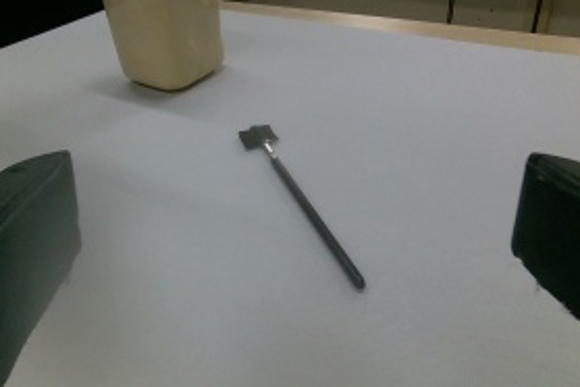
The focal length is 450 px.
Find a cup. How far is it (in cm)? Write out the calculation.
Location: (161, 17)
Opposite edges: (113, 34), (220, 5)
Span in pixels = sqrt((220 - 113)**2 + (34 - 5)**2) = 111 px
Actual span ~ 10.0 cm
Distance = focal length * actual span / span in pixels = 450 * 10.0 / 111 = 40.5 cm
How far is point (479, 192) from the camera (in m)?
0.259
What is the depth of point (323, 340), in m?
0.194
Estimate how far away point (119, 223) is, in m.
0.274
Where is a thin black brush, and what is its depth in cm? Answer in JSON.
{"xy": [308, 204], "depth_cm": 26.2}
